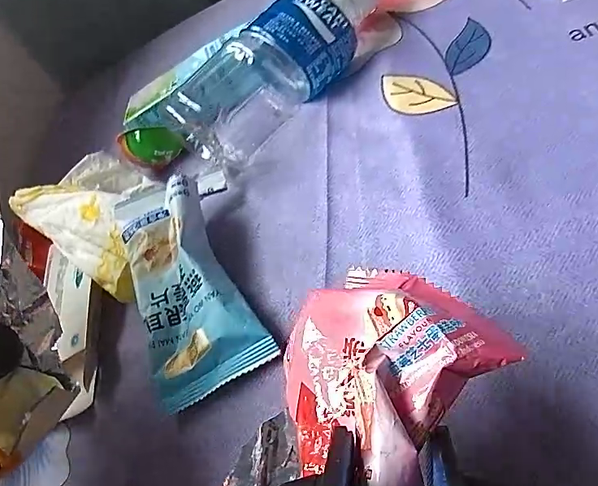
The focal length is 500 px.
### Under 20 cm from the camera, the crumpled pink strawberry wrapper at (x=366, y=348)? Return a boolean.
true

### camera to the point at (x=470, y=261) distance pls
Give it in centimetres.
19.3

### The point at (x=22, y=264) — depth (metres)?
0.202

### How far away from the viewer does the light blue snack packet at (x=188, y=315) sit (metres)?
0.231

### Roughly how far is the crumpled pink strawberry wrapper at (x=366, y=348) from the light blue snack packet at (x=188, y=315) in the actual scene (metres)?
0.133

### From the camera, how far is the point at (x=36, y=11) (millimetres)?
555

